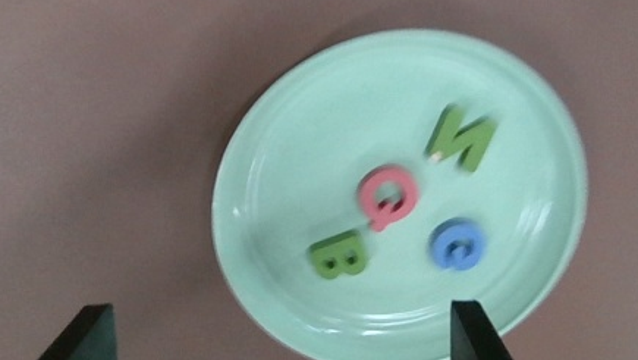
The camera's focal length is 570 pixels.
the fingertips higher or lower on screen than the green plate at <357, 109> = Lower
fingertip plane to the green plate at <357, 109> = 15 cm
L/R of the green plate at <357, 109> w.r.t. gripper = Right
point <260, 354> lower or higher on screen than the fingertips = Lower
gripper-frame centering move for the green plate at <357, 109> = Right 3 cm, then up 4 cm
